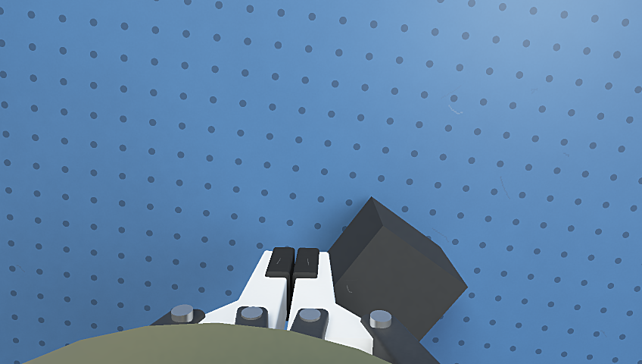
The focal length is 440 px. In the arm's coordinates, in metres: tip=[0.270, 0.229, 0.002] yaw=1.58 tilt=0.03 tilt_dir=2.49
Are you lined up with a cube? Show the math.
Cube: pixel (392, 271)
Where the gripper would land: (304, 216)
Offset right in the picture ~ 0.033 m
Offset up in the picture ~ -0.007 m
Picture right, in the arm's axes = (cos(yaw), sin(yaw)) = (cos(1.58), sin(1.58)) = (-0.009, 1.000)
Picture up, in the arm's axes = (-sin(yaw), cos(yaw)) = (-1.000, -0.009)
Move = offset right * picture right + offset up * picture up = 0.033 * (-0.009, 1.000) + (-0.007) * (-1.000, -0.009) = (0.007, 0.033) m
New position = tip + move = (0.270, 0.229) + (0.007, 0.033) = (0.277, 0.262) m
Distance to move = sqrt(0.007**2 + 0.033**2) = 0.034 m
Lined up (within 0.02 m)? 0.034 >= 0.02, so no
